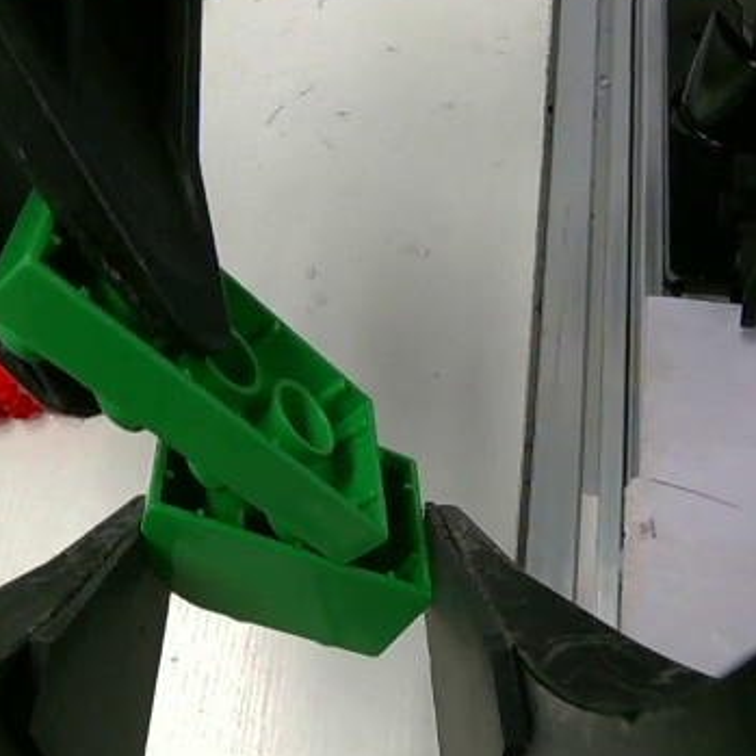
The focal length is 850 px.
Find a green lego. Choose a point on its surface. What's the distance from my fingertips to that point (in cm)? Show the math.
Where the fingertips would meet: at (297, 522), depth: about 14.9 cm
Green lego: at (274, 429), depth: about 12.3 cm
Forward = object depth - fingertip depth = 12.3 - 14.9 = -2.6 cm
Right of the fingertips: about -0.2 cm
Down from the fingertips: about -1.6 cm
Total distance = sqrt(forward^2 + right^2 + down^2) = sqrt((-2.6)^2 + (-0.2)^2 + (-1.6)^2) = 3.1 cm
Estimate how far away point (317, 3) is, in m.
0.488
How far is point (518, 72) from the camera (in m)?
0.456
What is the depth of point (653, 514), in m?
0.354
